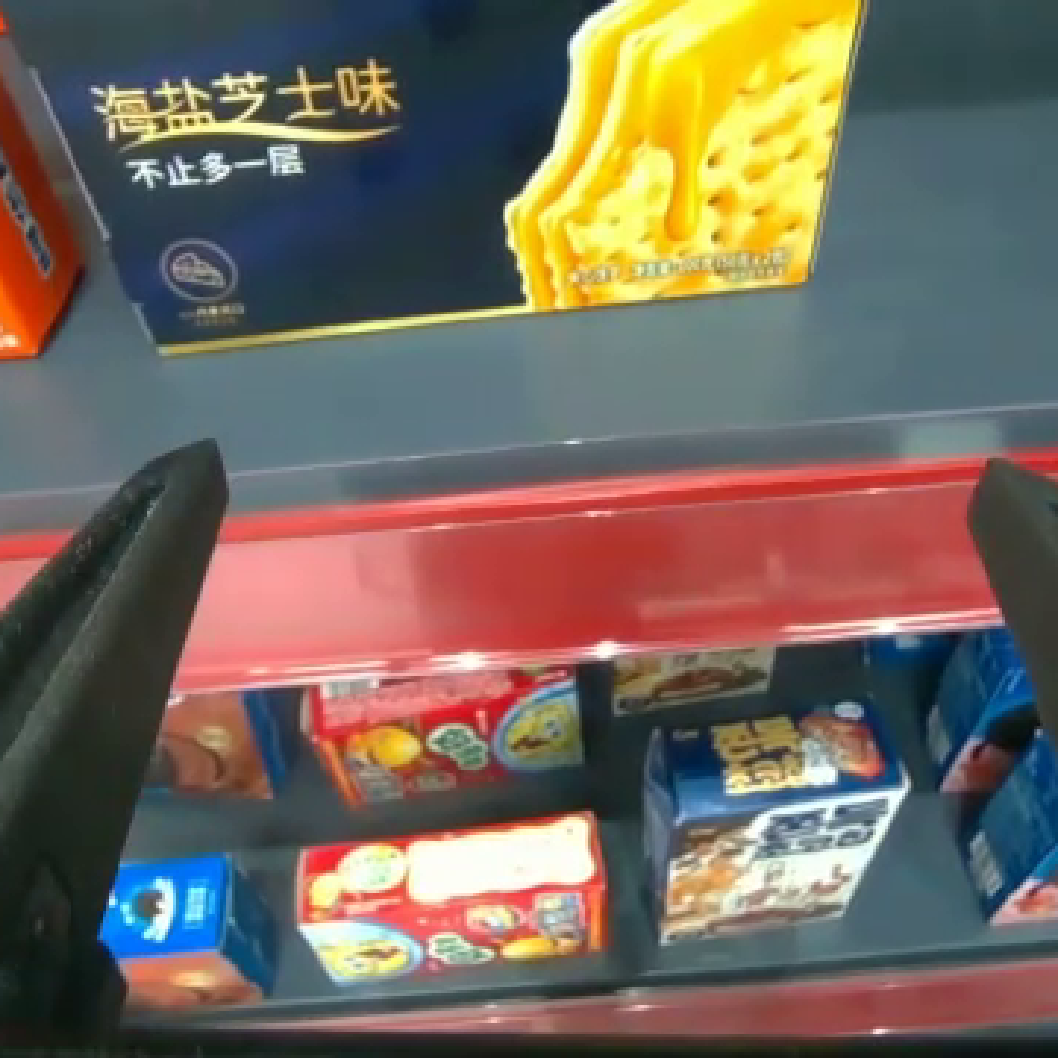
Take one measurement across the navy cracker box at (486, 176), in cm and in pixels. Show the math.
True size ≈ 15.4 cm
Endpoints: (83, 176), (827, 176)
Apparent size = 827 − 83 = 744 px
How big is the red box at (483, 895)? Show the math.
True size ≈ 14.4 cm
Endpoints: (298, 920), (604, 880)
Apparent size = √((604 − 298)² + (920 − 880)²) = 309 px
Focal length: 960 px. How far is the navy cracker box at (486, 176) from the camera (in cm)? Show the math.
Distance from the camera = focal length × true size / apparent size = 960 × 15.4 / 744 = 19.9 cm
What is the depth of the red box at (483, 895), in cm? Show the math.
Distance from the camera = focal length × true size / apparent size = 960 × 14.4 / 309 = 44.7 cm
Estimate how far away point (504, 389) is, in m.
0.21
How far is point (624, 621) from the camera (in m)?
0.20
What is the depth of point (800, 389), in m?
0.20
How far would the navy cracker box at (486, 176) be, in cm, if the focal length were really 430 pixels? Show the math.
Distance from the camera = focal length × true size / apparent size = 430 × 15.4 / 744 = 8.9 cm
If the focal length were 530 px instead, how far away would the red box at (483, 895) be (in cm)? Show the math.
Distance from the camera = focal length × true size / apparent size = 530 × 14.4 / 309 = 24.7 cm
